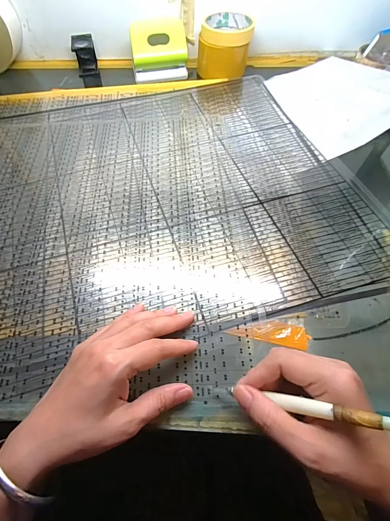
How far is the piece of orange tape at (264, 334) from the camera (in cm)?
26.8
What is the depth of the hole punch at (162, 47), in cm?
51.3
